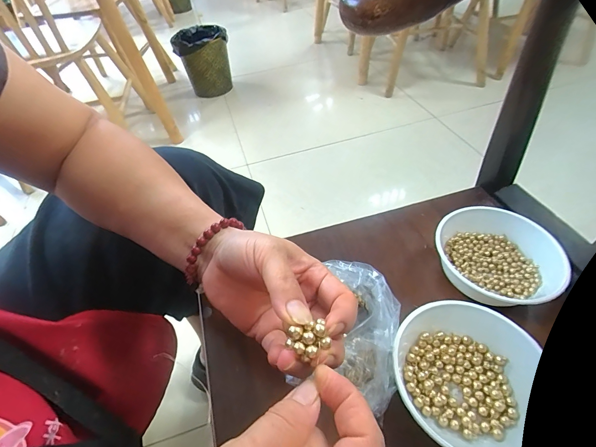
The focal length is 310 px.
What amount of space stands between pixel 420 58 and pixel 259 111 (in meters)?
1.02

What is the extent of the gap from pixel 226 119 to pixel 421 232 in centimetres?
149.6

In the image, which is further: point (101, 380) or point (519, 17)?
point (519, 17)

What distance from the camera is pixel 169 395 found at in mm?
675

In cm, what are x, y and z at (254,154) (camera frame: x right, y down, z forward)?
(-19.6, -31.4, 142.7)

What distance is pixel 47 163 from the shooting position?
0.29m

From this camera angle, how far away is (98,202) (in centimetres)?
28.8

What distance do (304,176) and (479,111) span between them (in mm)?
820

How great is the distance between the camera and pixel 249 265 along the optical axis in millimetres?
218

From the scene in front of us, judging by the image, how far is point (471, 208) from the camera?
0.35m

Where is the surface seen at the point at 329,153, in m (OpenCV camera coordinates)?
(0.133, -0.295, 1.314)

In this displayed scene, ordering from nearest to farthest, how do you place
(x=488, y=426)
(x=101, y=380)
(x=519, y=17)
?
(x=488, y=426) < (x=101, y=380) < (x=519, y=17)

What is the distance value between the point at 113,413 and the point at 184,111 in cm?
182.0

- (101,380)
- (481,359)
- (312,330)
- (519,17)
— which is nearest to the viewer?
(312,330)

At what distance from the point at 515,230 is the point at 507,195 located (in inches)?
3.56

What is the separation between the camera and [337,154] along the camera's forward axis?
131.2cm

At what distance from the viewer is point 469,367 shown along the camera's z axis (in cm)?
26.8

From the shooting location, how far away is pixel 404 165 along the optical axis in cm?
123.4

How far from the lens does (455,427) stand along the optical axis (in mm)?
240

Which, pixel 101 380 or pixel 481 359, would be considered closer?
pixel 481 359

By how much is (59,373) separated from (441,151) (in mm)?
1260

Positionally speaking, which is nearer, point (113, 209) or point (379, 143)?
point (113, 209)

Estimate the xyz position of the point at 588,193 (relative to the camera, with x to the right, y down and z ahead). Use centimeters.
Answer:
(42.6, -4.4, 46.1)
